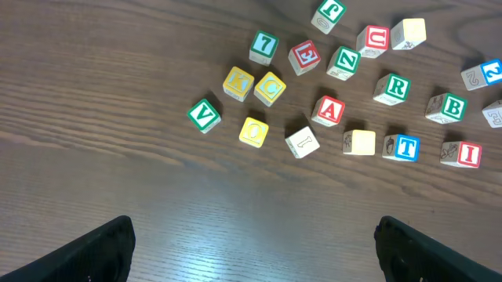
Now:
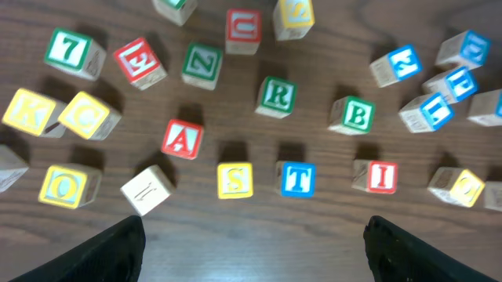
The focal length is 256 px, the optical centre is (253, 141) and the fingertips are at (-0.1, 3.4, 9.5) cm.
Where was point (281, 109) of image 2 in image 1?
[398, 97]
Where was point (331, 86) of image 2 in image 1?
[429, 86]
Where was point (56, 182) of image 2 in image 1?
[250, 128]
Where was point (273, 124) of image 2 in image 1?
[384, 109]
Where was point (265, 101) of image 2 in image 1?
[388, 90]
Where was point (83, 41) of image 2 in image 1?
[273, 39]
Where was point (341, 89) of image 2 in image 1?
[437, 89]
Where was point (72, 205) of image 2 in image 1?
[257, 145]
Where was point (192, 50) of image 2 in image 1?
[341, 51]
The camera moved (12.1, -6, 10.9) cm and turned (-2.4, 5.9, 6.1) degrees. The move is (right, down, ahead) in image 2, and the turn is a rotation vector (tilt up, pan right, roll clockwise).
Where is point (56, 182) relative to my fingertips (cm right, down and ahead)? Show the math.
Same point in image 1: (250, 128)
Lens distortion: small
Corrected for the turn = (250, 128) rotated by (2.4, -5.9, -6.1) degrees = (222, 119)
Shift in x = 222 - 56 = 166 px
Pixels from centre = 222 - 253 = -31 px
Depth = (focal length * move right - pixels from centre * move ahead) / shift = (256 * 12.1 - (-31) * 10.9) / 166 = (3097.6 - (-337.9)) / 166 = 3435.5 / 166 = 20.7 cm
Right of the camera ~ -16.1 cm
Down from the camera ~ 3.4 cm
Offset = (right, down, depth) - fingertips = (-16.1, 3.4, 20.7) - (-0.1, 3.4, 9.5) = (-16.0, 0.0, 11.2) cm
Between the fingers? no
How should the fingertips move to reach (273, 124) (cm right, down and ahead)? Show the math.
Same point in image 1: (384, 109)
Lens distortion: small
Corrected for the turn = (384, 109) rotated by (2.4, -5.9, -6.1) degrees = (349, 88)
Shift in x = 349 - 273 = 76 px
Pixels from centre = 349 - 253 = 96 px
Depth = (focal length * move right - pixels from centre * move ahead) / shift = (256 * 12.1 - 96 * 10.9) / 76 = (3097.6 - 1046.4) / 76 = 2051.2 / 76 = 27.0 cm
Right of the camera = (x - centre x) * depth / focal length = (273 - 253) * 27.0 / 256 = 2.1 cm
Down from the camera = (y - centre y) * depth / focal length = (124 - 141) * 27.0 / 256 = -1.8 cm
Offset = (right, down, depth) - fingertips = (2.1, -1.8, 27.0) - (-0.1, 3.4, 9.5) = (2.2, -5.2, 17.5) cm
Between the fingers? no
